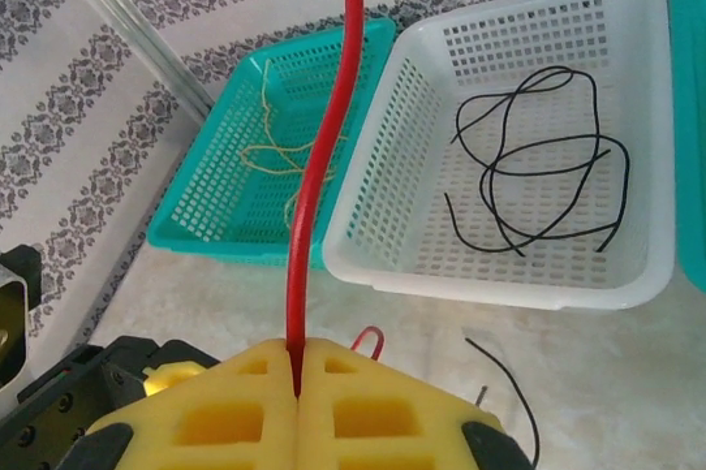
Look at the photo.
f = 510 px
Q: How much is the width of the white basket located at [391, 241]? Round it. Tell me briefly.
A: It measures about 27 centimetres.
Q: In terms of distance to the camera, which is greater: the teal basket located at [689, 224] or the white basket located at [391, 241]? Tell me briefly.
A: Farther: the white basket
